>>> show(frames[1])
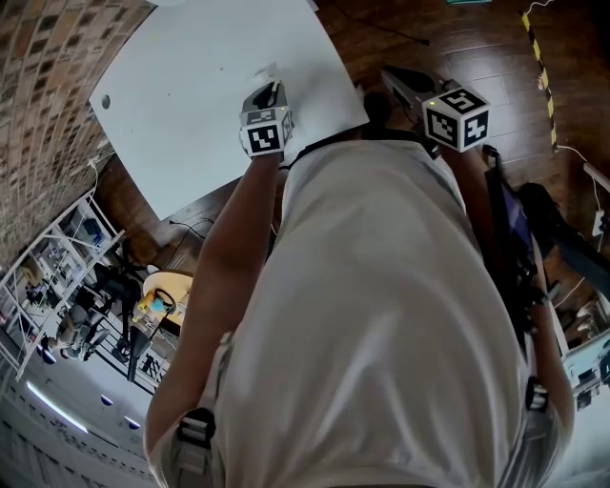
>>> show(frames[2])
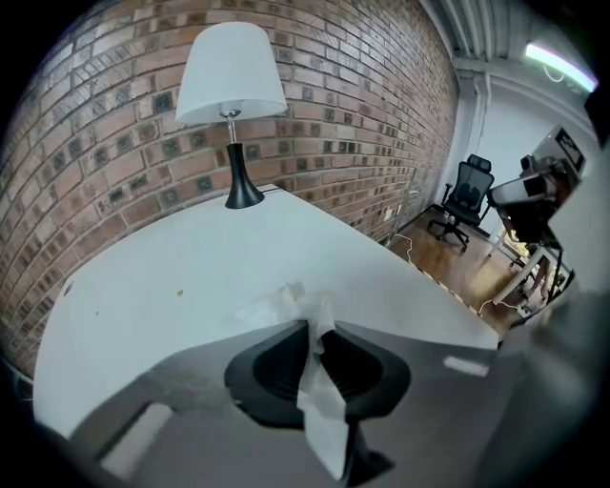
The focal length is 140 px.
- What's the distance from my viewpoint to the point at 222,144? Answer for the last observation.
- 30.3 cm.
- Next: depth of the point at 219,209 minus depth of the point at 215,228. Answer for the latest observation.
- 6.3 cm.
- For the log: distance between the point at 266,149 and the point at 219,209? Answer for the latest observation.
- 24.0 cm.
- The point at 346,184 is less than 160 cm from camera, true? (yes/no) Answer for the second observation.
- Yes.
